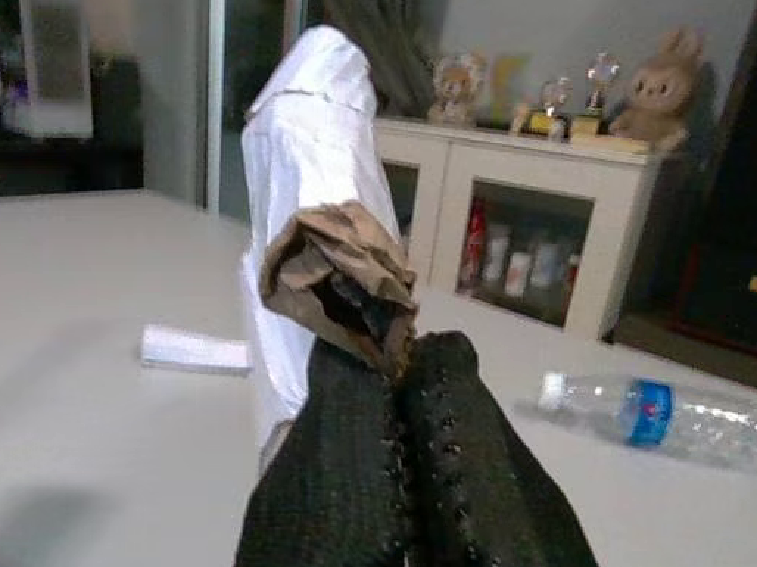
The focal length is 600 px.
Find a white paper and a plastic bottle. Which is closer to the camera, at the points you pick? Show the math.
White paper: pixel (308, 142), depth ≈ 11.7 cm
Plastic bottle: pixel (694, 424), depth ≈ 42.0 cm
Depths: 11.7 < 42.0
Answer: white paper
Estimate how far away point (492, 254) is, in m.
1.13
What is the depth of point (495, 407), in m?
0.07
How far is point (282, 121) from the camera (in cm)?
12.6
